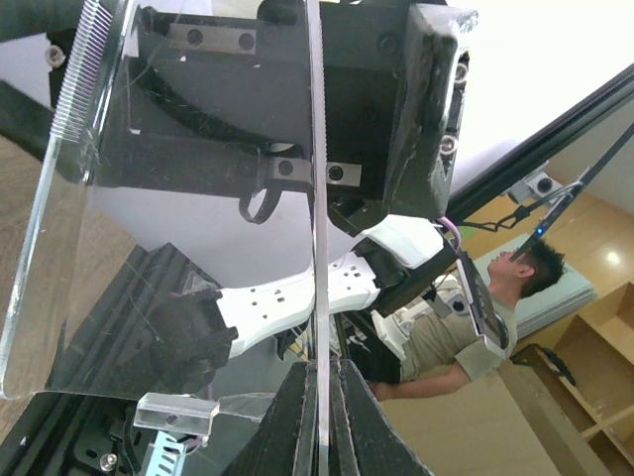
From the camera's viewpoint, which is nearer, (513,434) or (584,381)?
(513,434)

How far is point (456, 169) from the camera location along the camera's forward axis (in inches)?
27.41

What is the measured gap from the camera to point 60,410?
1.221ft

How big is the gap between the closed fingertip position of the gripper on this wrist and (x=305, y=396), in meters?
0.024

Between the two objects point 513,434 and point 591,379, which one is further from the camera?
point 591,379

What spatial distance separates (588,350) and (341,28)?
372.0cm

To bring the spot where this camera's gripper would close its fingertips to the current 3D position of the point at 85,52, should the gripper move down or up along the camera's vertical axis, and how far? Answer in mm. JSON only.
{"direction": "up", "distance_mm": 90}

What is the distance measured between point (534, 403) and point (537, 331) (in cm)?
59.4

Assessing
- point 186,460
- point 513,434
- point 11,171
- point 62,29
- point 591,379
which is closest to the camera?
point 62,29

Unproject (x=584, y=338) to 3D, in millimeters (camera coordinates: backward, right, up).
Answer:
(-3094, 2129, -783)

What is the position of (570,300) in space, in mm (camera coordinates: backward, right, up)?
(-2920, 1894, -452)

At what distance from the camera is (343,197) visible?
0.532 feet

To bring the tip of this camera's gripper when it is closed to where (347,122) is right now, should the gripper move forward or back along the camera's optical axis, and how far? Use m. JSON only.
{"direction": "forward", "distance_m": 0.052}

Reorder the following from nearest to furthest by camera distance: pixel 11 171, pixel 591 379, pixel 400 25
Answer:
pixel 400 25
pixel 11 171
pixel 591 379

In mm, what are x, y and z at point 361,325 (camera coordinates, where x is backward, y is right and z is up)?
(-1379, 142, -299)

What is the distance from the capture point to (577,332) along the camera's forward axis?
3.107m

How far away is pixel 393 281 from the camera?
1.563 ft

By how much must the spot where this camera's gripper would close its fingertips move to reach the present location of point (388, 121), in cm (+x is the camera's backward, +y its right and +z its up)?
(-5.1, 2.5, 8.0)

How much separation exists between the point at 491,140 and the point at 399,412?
256.3 centimetres

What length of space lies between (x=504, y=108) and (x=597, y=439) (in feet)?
10.094

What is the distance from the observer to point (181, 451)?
1.454ft

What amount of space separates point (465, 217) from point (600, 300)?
2.858 meters

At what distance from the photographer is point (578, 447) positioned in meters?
2.528

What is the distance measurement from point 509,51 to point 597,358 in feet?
10.610

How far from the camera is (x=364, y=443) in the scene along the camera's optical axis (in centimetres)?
5.6

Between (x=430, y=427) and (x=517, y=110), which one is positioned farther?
(x=430, y=427)

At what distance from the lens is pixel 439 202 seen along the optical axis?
4.97 inches
